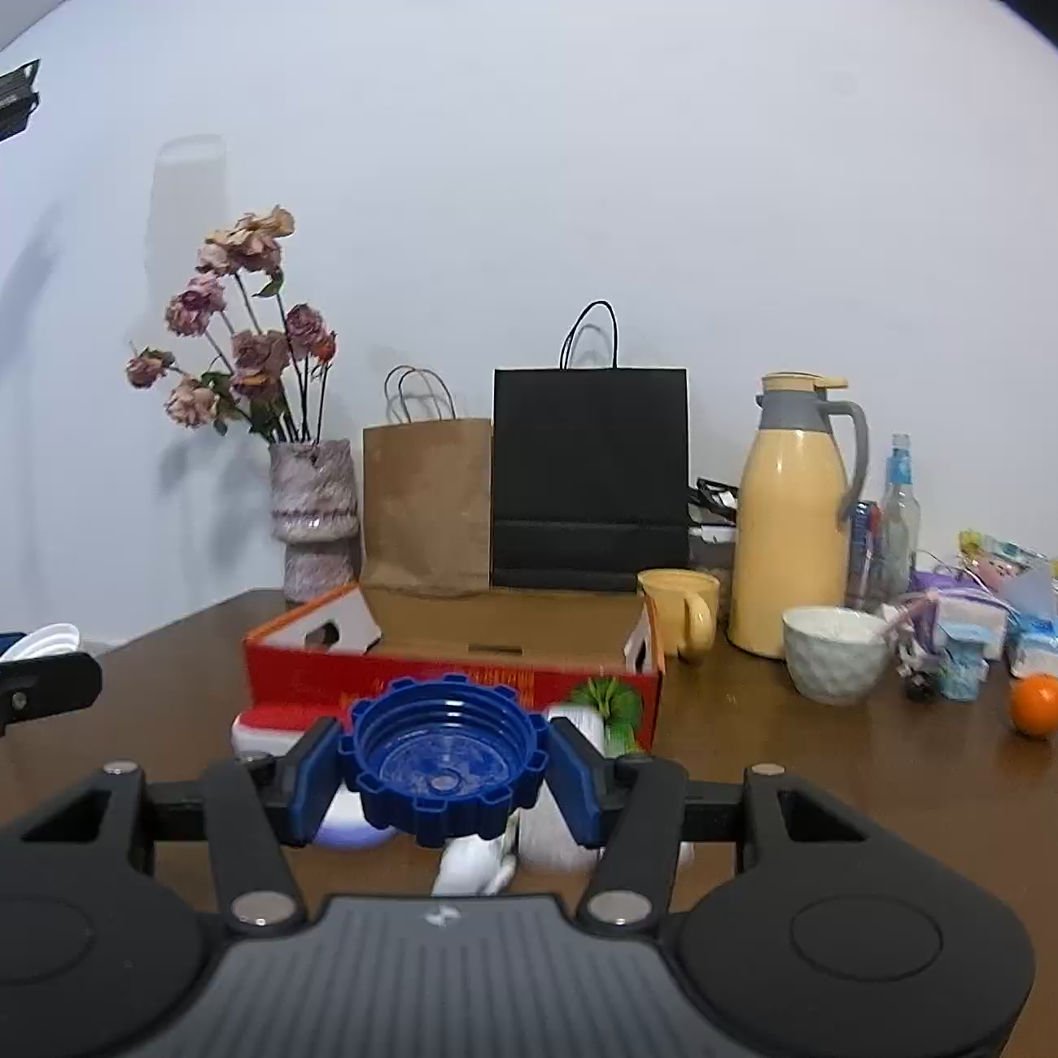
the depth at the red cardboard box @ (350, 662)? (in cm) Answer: around 44.5 centimeters
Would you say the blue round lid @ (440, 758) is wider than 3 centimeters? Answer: yes
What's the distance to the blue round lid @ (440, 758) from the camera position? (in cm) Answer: around 13.7 centimeters
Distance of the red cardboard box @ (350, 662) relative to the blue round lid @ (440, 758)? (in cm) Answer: around 31.7 centimeters
